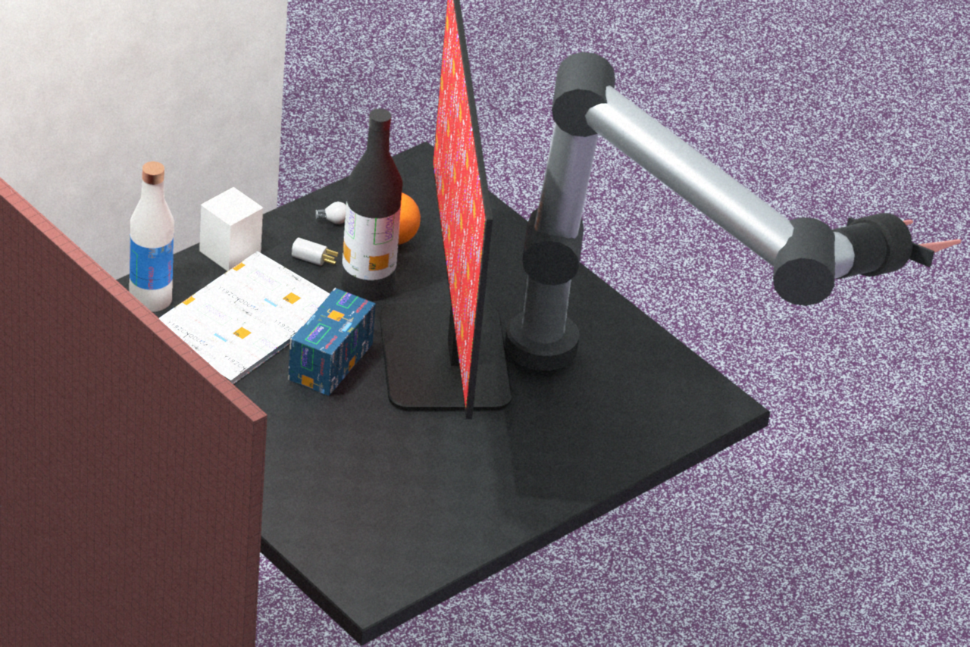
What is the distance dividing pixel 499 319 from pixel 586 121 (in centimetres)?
43.9

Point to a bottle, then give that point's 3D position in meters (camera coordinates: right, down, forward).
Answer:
[151, 242], at (-0.458, -0.111, 4.713)

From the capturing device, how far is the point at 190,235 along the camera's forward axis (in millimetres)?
5476

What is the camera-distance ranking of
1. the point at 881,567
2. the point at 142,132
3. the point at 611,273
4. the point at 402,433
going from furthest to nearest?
the point at 611,273, the point at 881,567, the point at 142,132, the point at 402,433

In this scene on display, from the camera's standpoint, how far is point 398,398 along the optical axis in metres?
4.681

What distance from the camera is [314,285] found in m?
4.848

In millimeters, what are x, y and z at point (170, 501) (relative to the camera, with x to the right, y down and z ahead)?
(-383, 216, 4173)

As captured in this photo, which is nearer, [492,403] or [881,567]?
[492,403]

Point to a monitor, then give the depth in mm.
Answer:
(452,330), 4726 mm

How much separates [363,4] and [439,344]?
2247 millimetres

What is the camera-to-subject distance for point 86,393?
166.89 inches

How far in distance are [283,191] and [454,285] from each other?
1.857 metres

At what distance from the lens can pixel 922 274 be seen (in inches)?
251.48

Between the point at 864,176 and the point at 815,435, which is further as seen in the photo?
the point at 864,176

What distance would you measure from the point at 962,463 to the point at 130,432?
2.211 metres

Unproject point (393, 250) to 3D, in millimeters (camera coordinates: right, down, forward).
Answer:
(-128, -103, 4810)

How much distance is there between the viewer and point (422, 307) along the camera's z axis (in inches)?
190.25

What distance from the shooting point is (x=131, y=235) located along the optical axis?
4.728 m

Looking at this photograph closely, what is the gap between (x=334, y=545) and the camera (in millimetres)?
4464
